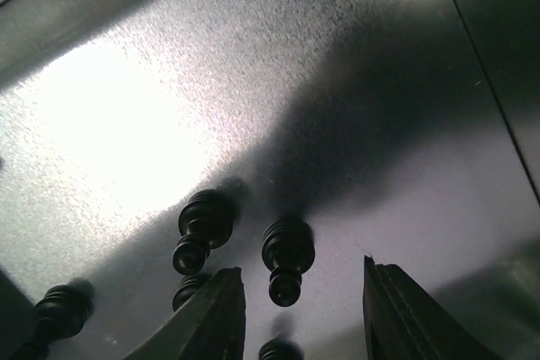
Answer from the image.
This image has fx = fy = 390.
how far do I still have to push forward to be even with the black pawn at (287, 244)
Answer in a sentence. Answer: The axial distance from the jaws to the black pawn at (287, 244) is 2.0 centimetres.
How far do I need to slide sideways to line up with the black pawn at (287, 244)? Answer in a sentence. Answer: The side offset from the fingertips to the black pawn at (287, 244) works out to 0.7 centimetres left.
